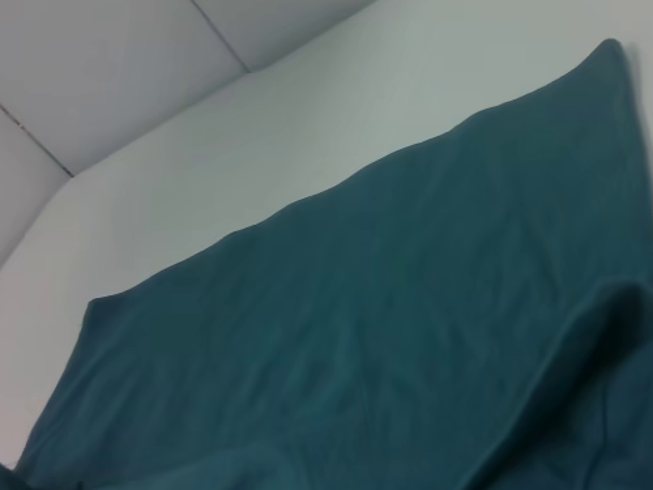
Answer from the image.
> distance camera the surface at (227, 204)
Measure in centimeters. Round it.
78 centimeters.
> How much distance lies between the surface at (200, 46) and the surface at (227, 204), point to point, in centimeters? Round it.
37 centimeters.
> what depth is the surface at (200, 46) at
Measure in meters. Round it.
1.06 meters.
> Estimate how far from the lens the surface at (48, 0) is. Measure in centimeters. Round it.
107 centimeters.
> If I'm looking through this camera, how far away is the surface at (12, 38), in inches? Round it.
44 inches.
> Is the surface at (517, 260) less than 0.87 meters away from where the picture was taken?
Yep.
